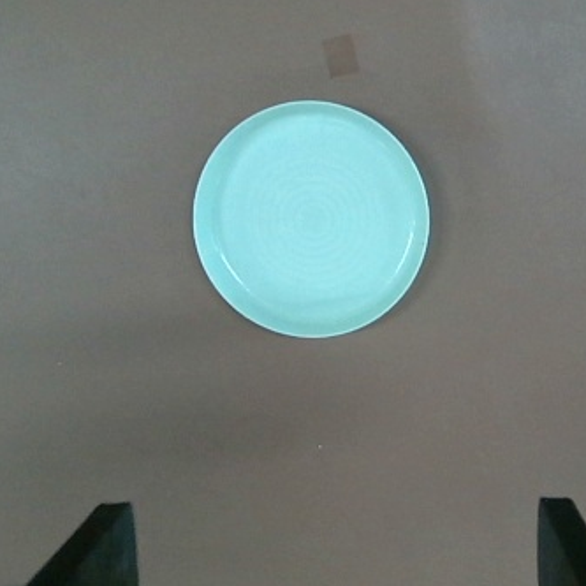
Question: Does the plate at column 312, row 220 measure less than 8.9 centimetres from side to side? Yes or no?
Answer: No.

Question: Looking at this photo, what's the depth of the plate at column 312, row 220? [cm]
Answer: 54.8 centimetres.

